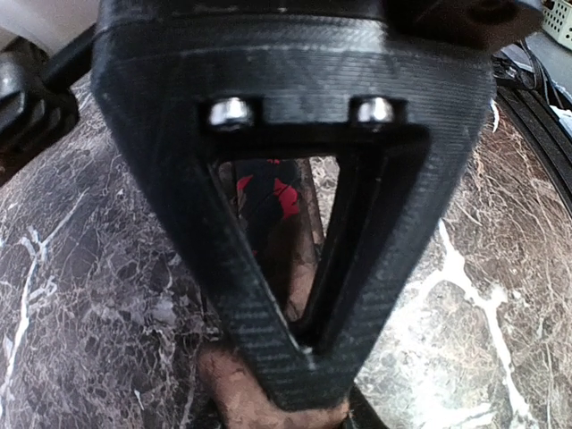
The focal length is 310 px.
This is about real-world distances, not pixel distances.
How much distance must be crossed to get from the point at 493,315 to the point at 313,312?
101 mm

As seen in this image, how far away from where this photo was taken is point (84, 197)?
158 mm

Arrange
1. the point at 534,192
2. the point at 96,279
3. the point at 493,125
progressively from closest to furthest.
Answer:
the point at 96,279 < the point at 534,192 < the point at 493,125

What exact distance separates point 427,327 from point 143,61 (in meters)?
0.130

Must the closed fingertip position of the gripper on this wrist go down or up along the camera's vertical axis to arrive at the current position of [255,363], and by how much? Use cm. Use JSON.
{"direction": "up", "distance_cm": 2.2}

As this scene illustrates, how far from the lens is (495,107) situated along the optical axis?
0.203 m

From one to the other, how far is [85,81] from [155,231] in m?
0.221

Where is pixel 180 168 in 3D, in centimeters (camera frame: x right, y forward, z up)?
(-1.5, 4.5, 0.7)

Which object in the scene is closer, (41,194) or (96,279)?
(96,279)

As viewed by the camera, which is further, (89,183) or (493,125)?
(493,125)

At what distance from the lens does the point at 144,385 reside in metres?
0.102

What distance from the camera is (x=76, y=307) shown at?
0.120 metres

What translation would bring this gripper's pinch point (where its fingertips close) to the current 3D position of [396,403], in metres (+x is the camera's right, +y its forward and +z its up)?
(0.042, 0.003, -0.017)

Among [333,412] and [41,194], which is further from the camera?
[41,194]

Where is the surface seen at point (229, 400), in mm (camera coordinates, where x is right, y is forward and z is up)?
(-13, 69, -48)

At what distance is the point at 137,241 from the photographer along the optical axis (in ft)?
0.460

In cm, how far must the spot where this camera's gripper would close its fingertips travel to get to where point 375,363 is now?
3.8

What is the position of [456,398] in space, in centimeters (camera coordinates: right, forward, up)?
(7.1, 9.3, -7.3)

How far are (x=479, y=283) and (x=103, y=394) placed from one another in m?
0.174

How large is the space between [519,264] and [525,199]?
0.051 meters

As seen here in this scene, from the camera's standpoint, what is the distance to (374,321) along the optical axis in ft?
0.200

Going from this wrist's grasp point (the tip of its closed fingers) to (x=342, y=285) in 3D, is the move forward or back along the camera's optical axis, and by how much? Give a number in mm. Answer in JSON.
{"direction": "back", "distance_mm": 30}

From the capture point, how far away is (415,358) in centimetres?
10.5

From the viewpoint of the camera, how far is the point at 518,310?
0.111 meters

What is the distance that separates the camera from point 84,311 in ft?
0.389

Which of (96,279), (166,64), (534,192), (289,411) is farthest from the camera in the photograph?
(534,192)

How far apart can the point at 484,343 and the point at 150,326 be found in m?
0.145
